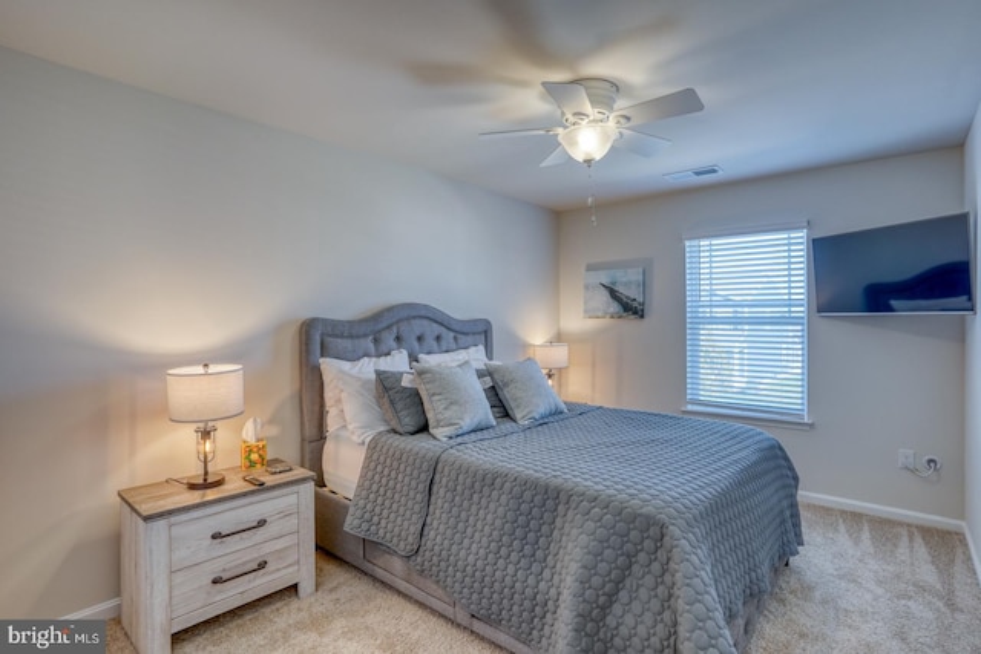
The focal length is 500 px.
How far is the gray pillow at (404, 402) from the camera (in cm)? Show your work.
Opposite edges: (390, 370), (411, 435)
Physical size: about 37.9 cm
Size in the image = sqrt((411 - 390)^2 + (435 - 370)^2) = 68 px
Depth = focal length * physical size / size in the image = 500 * 37.9 / 68 = 278.7 cm
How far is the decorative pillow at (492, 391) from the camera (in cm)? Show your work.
Opposite edges: (479, 368), (502, 418)
Physical size: about 36.1 cm
Size in the image = sqrt((502 - 479)^2 + (418 - 368)^2) = 55 px
Depth = focal length * physical size / size in the image = 500 * 36.1 / 55 = 328.2 cm
